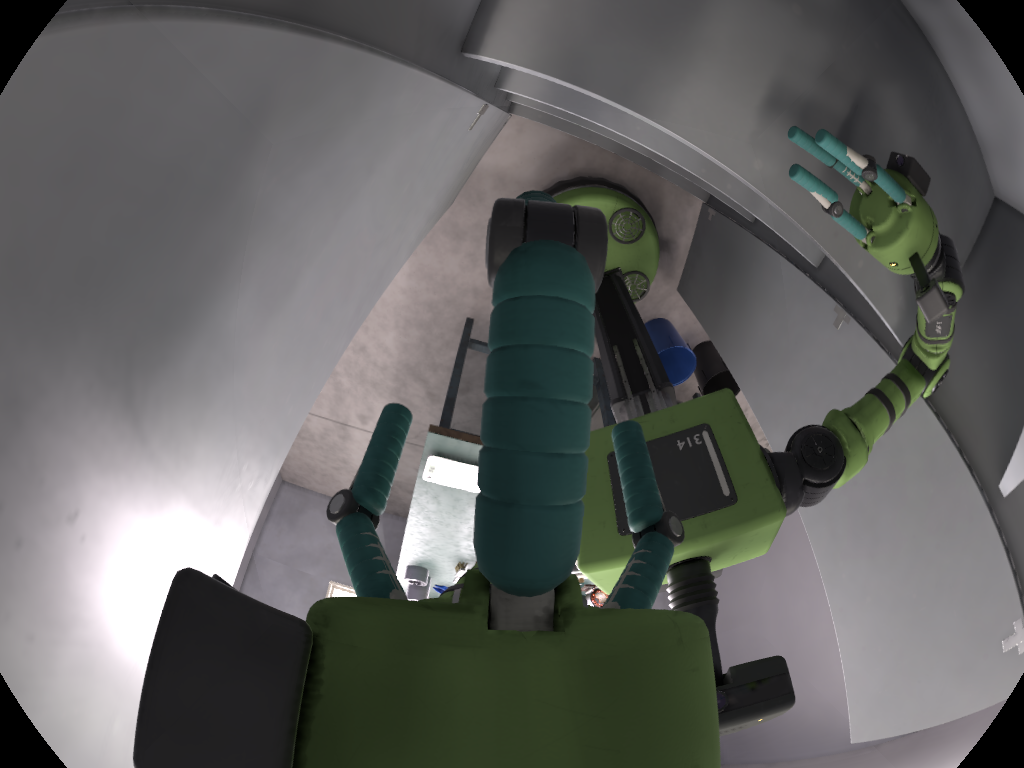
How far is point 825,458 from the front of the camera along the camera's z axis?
0.32 m

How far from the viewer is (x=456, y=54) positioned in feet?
0.68

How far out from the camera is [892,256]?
15.5 centimetres

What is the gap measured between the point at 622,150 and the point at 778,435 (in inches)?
42.94

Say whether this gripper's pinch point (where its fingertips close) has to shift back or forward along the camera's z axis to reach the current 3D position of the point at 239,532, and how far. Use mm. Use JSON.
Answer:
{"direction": "forward", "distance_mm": 97}

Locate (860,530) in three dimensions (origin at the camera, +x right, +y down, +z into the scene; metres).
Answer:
(0.704, 0.296, 0.421)

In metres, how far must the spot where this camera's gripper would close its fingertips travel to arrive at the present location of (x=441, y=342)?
1.70

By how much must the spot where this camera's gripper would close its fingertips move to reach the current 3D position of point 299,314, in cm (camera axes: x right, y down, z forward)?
(-13.6, -3.8, 6.1)

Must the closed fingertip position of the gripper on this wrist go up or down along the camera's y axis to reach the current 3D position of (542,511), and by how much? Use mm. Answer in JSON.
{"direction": "down", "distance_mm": 20}

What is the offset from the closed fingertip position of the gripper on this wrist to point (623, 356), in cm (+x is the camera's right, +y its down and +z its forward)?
(29.0, -6.6, 76.5)

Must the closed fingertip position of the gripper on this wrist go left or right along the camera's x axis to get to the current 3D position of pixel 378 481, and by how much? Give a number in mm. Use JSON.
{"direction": "left", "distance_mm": 50}

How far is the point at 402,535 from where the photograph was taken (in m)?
3.04

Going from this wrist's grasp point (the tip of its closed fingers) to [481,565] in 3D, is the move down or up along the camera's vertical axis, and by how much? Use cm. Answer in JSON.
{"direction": "down", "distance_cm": 2.8}

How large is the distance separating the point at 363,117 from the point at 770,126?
36.7cm

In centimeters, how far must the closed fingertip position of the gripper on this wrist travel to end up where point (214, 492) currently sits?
18.4

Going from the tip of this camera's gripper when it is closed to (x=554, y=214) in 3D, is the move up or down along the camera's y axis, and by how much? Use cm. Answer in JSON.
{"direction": "up", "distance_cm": 1.7}

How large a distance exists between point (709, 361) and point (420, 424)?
173.9 centimetres

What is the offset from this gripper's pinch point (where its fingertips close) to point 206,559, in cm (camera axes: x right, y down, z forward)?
(-20.0, 11.9, 1.7)

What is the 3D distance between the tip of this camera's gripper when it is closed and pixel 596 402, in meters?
1.96

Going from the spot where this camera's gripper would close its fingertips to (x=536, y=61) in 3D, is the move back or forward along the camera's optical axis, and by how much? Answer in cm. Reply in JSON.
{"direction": "forward", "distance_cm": 8.2}
